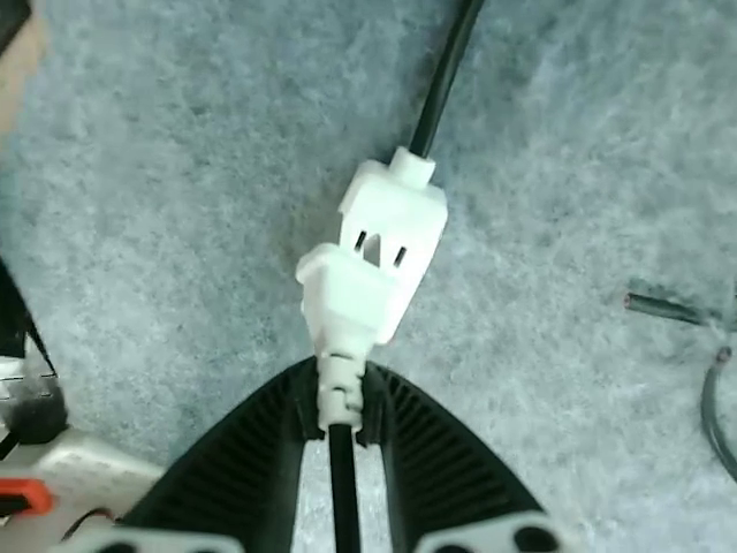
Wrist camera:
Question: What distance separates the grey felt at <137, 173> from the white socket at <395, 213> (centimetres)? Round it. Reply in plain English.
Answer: Taking depth into account, the grey felt at <137, 173> and the white socket at <395, 213> are 8 cm apart.

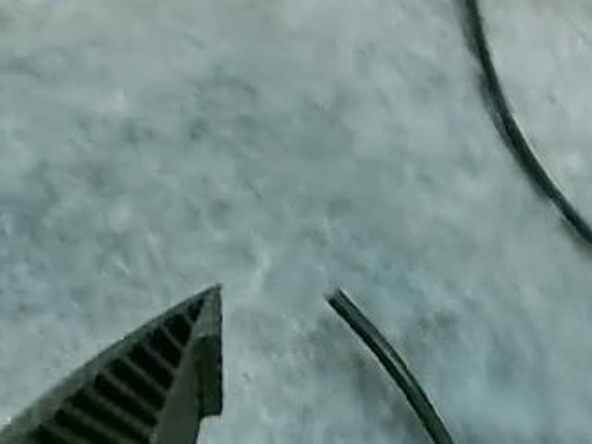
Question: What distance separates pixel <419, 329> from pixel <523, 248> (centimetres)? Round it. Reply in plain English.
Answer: Taking depth into account, pixel <419, 329> and pixel <523, 248> are 4 cm apart.

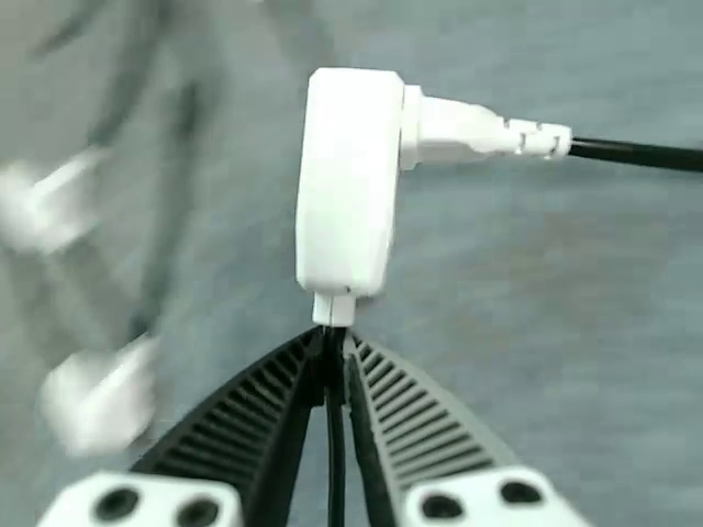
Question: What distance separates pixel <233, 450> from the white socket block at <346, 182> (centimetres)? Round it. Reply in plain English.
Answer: Taking depth into account, pixel <233, 450> and the white socket block at <346, 182> are 6 cm apart.

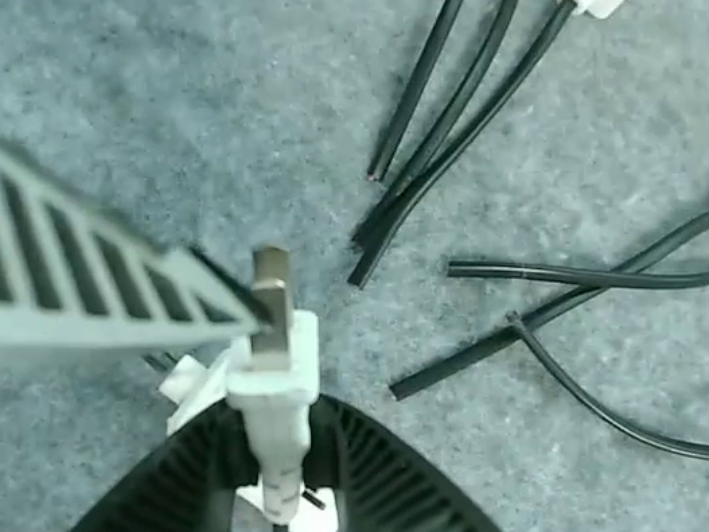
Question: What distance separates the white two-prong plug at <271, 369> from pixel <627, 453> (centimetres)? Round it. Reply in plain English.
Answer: Taking depth into account, the white two-prong plug at <271, 369> and pixel <627, 453> are 13 cm apart.

